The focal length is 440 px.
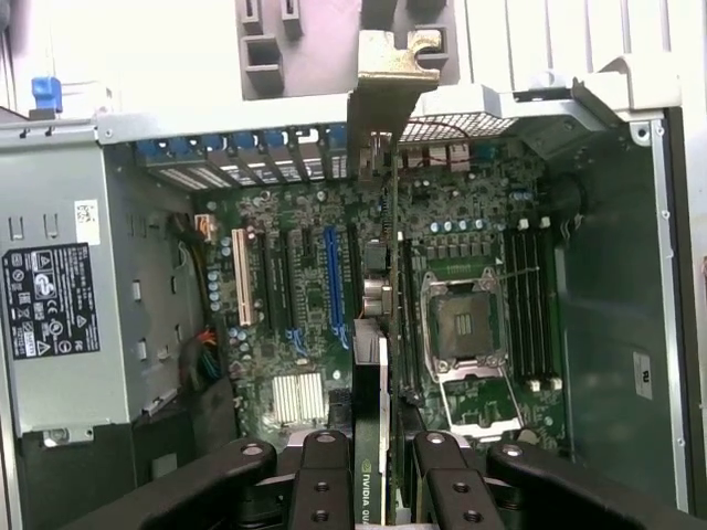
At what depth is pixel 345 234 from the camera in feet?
1.311

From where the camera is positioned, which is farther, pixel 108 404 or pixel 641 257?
pixel 641 257

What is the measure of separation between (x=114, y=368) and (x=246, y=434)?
0.181m

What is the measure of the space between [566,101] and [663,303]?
0.137 meters

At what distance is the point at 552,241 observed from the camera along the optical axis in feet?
1.321

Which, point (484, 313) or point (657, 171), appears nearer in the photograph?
point (657, 171)

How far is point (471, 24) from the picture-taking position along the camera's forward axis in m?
0.422

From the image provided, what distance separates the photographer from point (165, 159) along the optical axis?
0.287 m

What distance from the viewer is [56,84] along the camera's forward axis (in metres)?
0.257

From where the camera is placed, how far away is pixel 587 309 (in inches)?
14.25

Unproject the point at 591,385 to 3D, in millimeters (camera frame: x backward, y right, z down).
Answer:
(-363, 201, 98)

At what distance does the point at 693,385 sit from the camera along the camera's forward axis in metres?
0.257

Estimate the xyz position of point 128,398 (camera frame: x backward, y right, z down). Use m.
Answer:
(-0.255, -0.132, 0.076)

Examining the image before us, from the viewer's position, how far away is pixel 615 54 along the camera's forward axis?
0.427 metres

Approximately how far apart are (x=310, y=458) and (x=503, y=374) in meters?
0.329

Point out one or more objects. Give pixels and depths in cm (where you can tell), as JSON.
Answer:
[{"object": "gpu", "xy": [381, 332]}, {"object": "CPU socket", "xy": [464, 320], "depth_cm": 40.3}]

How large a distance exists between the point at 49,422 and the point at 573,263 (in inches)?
15.97
